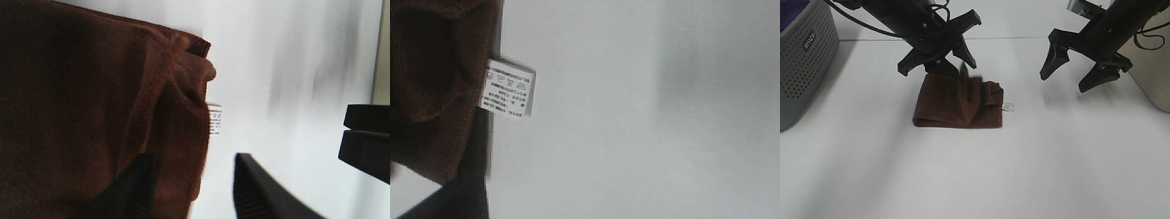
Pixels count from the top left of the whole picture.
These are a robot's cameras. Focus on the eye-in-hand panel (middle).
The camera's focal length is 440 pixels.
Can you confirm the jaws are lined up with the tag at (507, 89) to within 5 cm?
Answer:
Nope.
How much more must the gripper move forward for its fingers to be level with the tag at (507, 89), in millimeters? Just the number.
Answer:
108
